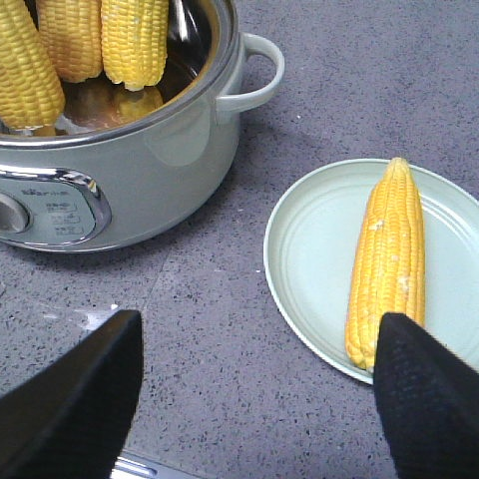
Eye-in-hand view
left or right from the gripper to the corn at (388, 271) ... right
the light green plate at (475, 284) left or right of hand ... right
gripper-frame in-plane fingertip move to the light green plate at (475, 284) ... 17 centimetres to the right; 11 centimetres down
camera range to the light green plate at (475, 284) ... 39 centimetres
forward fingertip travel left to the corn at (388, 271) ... 21 centimetres
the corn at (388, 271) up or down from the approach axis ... down
